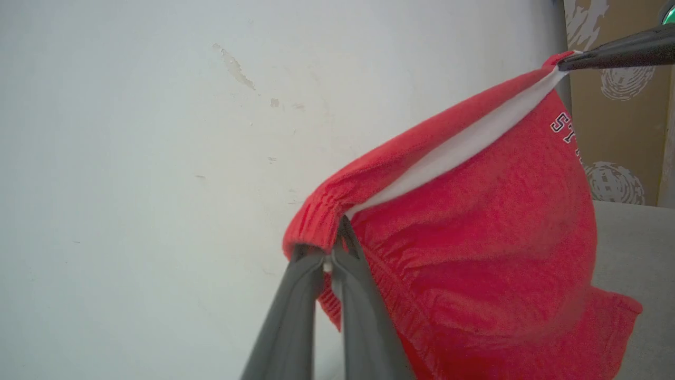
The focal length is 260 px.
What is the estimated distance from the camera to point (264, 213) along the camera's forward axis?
477 mm

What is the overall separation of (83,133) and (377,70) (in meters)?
0.524

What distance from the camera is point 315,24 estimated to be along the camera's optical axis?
1.672 ft

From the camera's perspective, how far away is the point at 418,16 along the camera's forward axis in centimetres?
56.4

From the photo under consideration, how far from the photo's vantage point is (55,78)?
1.124 feet

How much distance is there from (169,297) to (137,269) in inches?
2.74

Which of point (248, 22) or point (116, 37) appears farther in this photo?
point (248, 22)

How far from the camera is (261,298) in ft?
1.634

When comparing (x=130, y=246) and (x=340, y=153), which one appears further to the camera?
(x=340, y=153)

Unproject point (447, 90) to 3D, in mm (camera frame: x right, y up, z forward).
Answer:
(273, 225, 631)

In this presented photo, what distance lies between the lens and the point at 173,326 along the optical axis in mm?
437

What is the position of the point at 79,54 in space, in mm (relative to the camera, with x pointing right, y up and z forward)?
(-371, 187, 361)

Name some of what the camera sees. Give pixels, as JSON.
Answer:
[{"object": "brown patterned panel", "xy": [617, 106]}]

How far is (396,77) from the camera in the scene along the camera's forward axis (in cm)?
57.2

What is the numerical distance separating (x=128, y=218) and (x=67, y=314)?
0.167 meters

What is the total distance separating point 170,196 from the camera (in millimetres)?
416

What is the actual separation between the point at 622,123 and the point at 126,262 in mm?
1270
